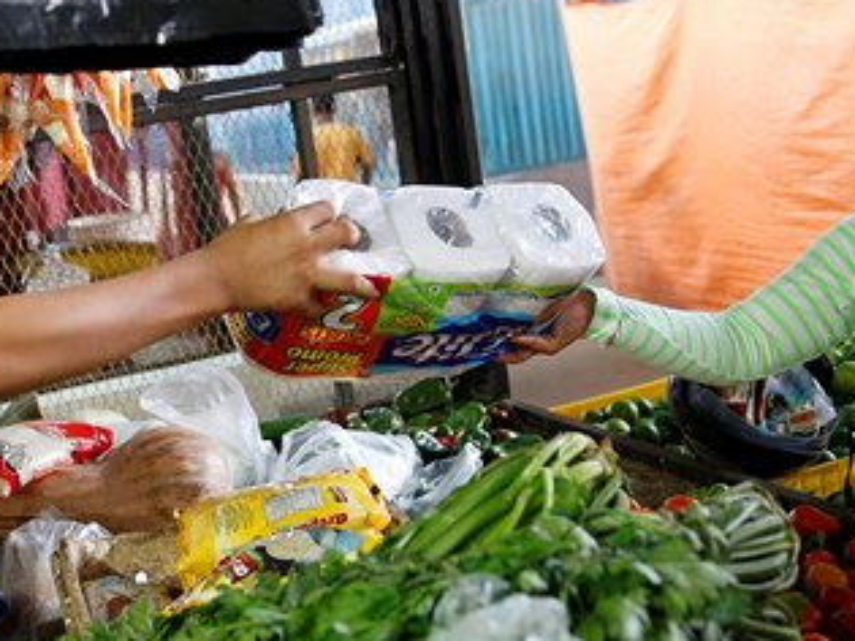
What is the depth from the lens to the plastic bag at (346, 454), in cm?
288.4
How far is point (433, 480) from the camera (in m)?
2.837
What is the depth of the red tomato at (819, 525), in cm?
237.9
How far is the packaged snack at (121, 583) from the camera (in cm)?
248.4
